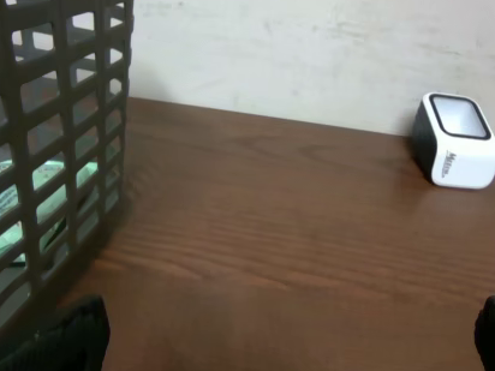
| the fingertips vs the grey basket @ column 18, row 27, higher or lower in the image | lower |
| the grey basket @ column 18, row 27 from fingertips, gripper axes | 10.0 cm to the left, then 6.0 cm up, then 8.3 cm forward |
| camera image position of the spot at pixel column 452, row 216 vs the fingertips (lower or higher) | higher |
